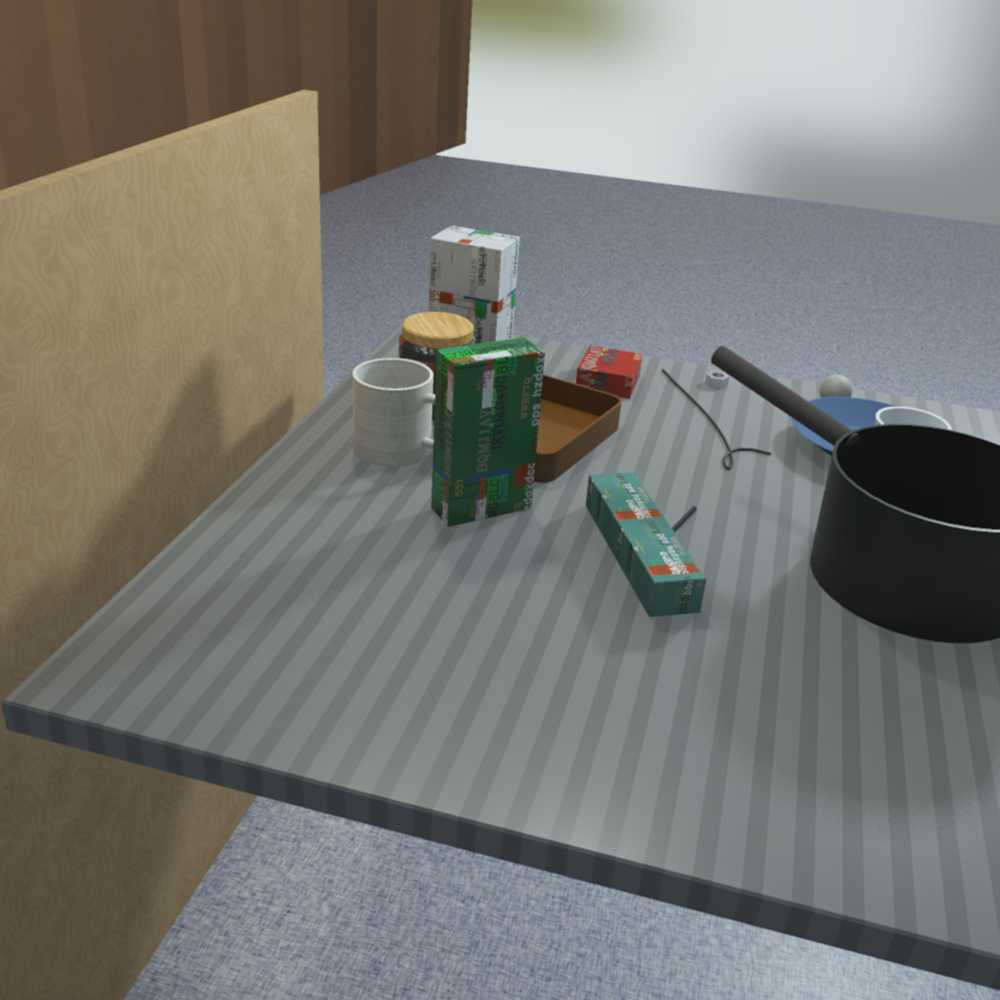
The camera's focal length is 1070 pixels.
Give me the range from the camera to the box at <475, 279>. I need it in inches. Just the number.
51.0

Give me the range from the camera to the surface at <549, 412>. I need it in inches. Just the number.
50.1

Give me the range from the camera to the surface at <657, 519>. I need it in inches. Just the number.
39.4

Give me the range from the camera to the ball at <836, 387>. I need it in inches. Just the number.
52.0

